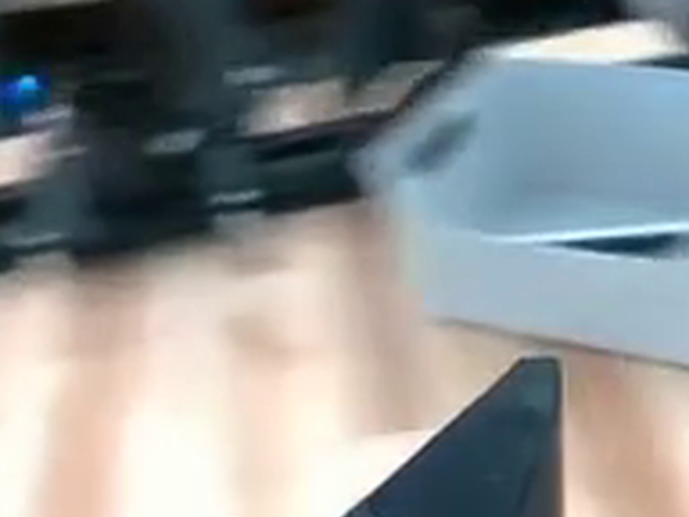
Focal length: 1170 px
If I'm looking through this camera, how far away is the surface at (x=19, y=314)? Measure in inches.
26.1
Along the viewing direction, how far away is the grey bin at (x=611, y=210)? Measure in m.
0.623
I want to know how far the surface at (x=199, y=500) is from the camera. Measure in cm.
50.5
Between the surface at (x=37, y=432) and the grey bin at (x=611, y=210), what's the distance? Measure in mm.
308
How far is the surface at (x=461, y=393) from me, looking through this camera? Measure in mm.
530
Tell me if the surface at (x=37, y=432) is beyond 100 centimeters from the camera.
nope
